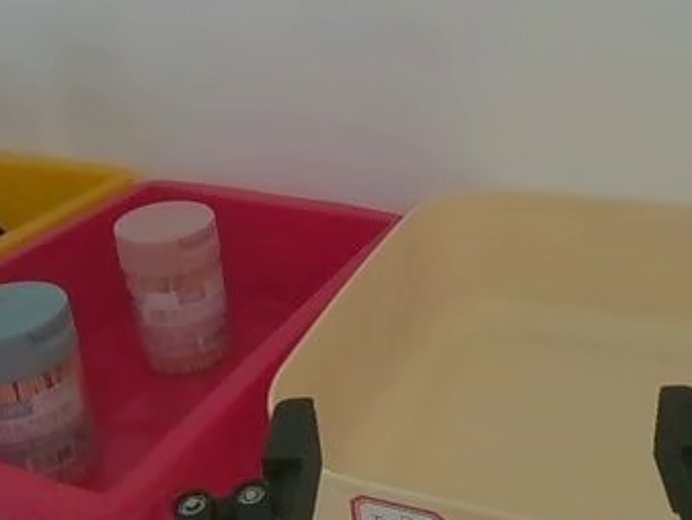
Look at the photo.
Subtracting the depth of the spot at pixel (315, 350) from that of the spot at pixel (411, 40) gives 0.118 metres.
From the lens, the spot at pixel (598, 130) is about 0.420 metres away.
The spot at pixel (421, 103) appears at a camera distance of 0.454 metres.
From the lens, the spot at pixel (524, 354) is about 0.429 metres away.
The real-world distance between the spot at pixel (411, 40) and the spot at pixel (421, 103) is approximately 0.036 metres.
Taking depth into account, the spot at pixel (272, 315) and the spot at pixel (524, 354) are 0.148 metres apart.
